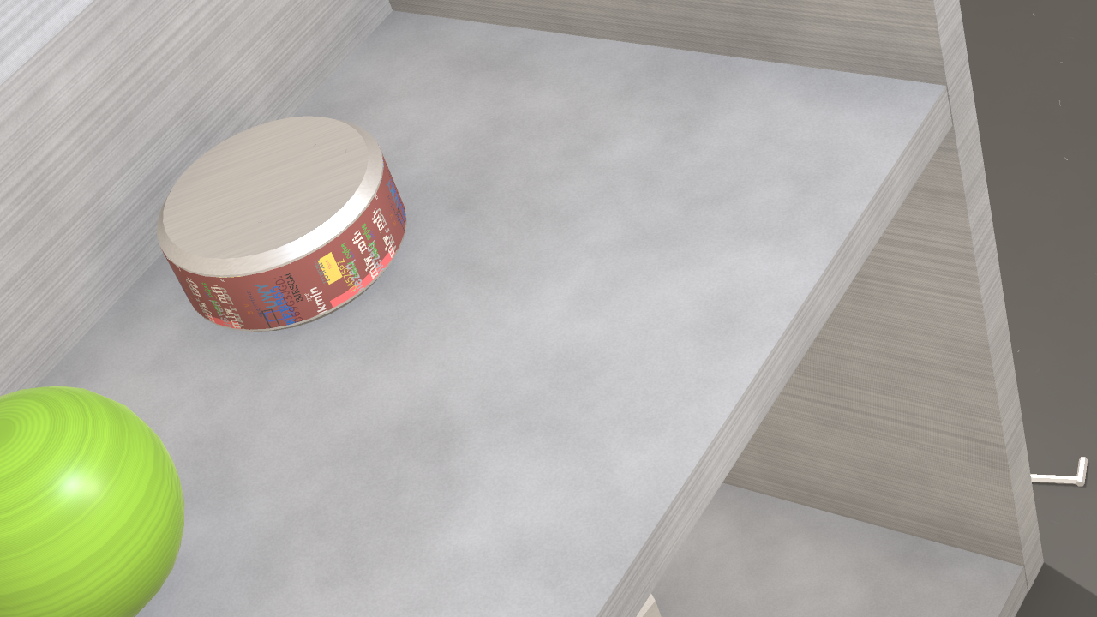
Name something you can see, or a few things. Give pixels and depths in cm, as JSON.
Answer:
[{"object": "hex key", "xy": [1064, 479], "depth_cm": 88.3}]

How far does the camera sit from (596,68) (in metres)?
0.73

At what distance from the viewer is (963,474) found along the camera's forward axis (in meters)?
0.81

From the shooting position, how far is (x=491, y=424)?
0.60 metres

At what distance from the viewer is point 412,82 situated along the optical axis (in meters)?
0.76

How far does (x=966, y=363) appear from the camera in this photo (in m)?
0.76

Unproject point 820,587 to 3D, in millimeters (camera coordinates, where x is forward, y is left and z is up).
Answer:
(857, -124, -127)

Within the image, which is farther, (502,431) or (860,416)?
(860,416)

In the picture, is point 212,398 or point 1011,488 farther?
point 1011,488

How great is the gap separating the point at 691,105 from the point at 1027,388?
1.066 feet

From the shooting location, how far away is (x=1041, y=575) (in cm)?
85.2

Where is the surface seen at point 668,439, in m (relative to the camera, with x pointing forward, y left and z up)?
(0.574, -0.036, -0.040)

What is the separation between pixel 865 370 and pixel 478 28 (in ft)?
0.71

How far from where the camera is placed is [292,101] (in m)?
0.76

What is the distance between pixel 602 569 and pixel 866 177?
17.8cm

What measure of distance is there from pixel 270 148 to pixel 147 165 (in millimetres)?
51

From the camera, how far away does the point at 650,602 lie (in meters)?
0.85
